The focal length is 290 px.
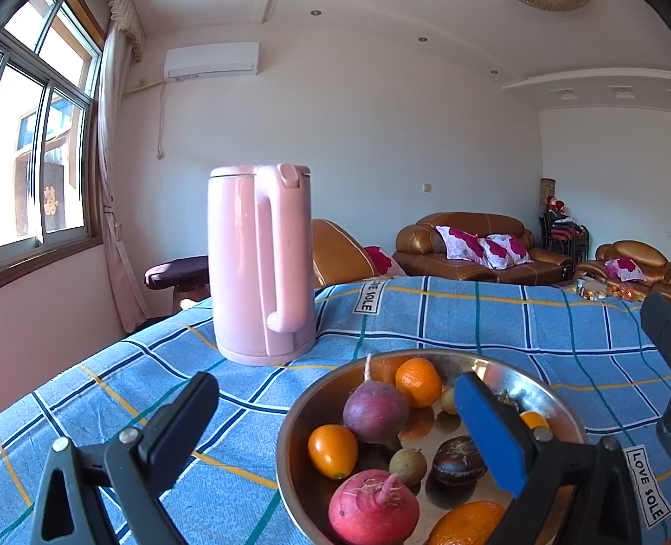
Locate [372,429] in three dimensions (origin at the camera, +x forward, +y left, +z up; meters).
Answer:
(0.163, -0.024, -0.101)

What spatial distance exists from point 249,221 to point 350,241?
3.589 ft

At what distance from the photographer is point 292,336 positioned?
1.054 feet

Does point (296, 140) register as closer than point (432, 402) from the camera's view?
No

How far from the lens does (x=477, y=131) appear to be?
287.5cm

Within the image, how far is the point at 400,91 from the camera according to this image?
8.044 feet

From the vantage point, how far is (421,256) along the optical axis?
7.889 ft

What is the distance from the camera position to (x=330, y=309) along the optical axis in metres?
0.415

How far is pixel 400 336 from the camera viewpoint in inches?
13.55

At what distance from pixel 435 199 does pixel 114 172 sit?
10.091 feet

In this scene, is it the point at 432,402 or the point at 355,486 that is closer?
the point at 355,486

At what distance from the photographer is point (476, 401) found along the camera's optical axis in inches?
3.27

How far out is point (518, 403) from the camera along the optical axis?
0.654ft

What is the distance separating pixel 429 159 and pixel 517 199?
1.657 metres

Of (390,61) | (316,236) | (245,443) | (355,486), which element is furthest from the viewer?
(390,61)

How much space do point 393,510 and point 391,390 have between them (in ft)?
0.302

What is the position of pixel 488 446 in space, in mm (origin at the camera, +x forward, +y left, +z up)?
(68, -49, -54)
